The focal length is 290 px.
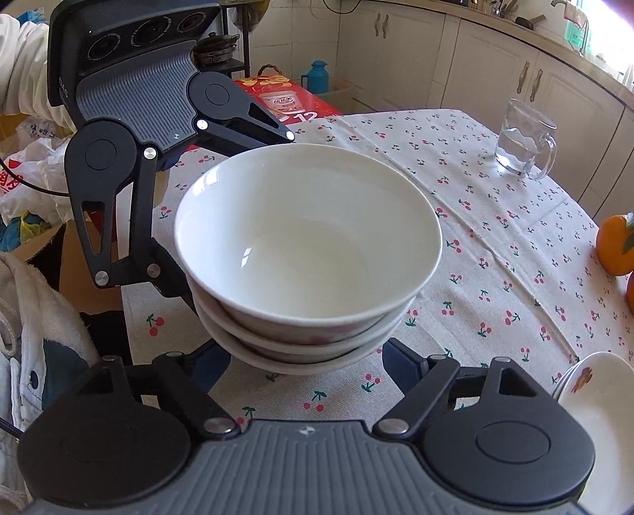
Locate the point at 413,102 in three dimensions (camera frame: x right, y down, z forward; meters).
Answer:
(0.532, -0.855, 1.243)

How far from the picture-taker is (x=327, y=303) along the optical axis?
13.2 centimetres

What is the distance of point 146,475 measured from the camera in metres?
0.04

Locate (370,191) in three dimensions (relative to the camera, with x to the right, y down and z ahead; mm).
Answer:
(31, -39, 138)

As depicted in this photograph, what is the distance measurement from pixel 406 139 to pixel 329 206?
28.0 centimetres

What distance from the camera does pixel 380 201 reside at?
5.33 inches

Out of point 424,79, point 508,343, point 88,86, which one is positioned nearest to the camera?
point 88,86

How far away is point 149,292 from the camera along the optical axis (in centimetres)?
19.3

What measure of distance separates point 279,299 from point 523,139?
0.39 m

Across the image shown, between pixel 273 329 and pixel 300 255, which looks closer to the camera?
pixel 273 329

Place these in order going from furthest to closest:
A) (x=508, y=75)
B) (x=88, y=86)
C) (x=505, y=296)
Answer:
(x=508, y=75)
(x=505, y=296)
(x=88, y=86)

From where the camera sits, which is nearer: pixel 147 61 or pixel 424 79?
pixel 147 61

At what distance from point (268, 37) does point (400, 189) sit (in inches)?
67.88

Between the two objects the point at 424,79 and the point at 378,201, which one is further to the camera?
the point at 424,79

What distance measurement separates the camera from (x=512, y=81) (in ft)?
2.40

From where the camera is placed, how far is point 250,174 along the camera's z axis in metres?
0.14

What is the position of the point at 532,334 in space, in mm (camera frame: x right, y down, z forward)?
(183, 51, 185)

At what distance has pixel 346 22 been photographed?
50.38 inches

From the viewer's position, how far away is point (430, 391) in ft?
0.23

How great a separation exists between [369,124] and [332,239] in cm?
30.5

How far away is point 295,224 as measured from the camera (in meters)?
0.15

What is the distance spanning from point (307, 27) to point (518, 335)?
6.074ft

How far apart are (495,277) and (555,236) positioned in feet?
0.50
